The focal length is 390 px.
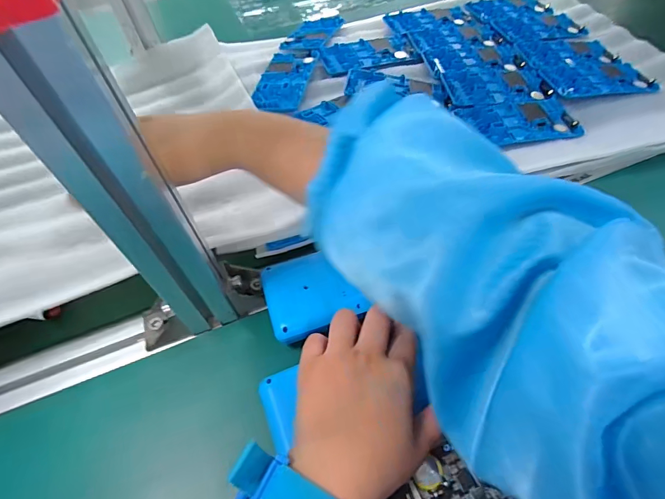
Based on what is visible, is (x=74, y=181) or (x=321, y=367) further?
(x=321, y=367)

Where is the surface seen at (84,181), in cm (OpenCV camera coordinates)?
(-12.3, -3.4, 19.7)

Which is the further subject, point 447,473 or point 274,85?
point 274,85

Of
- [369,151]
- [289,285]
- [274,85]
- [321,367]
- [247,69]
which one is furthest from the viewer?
[247,69]

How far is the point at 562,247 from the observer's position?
0.162 m

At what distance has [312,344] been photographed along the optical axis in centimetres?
26.4

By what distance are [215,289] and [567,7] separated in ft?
2.278

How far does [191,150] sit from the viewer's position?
0.257m

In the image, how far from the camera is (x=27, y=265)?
366mm

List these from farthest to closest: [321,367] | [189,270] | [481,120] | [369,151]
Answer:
[481,120] > [189,270] > [321,367] > [369,151]

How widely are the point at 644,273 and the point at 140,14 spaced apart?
627 mm

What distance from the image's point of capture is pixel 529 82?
1.580 feet

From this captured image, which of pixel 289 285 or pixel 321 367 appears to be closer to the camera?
pixel 321 367

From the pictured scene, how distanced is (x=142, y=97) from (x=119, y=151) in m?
0.397

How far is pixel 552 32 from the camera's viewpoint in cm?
54.6

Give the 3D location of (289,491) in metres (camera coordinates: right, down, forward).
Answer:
(-0.021, 0.118, 0.193)

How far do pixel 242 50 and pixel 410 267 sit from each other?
1.764 ft

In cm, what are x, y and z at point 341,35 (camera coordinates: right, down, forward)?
(1.4, -33.2, 58.9)

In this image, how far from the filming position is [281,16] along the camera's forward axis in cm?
69.5

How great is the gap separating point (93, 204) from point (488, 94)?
0.438 m

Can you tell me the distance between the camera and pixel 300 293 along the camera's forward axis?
322 millimetres

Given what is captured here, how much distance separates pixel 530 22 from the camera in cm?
55.8

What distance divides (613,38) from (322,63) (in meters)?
0.426
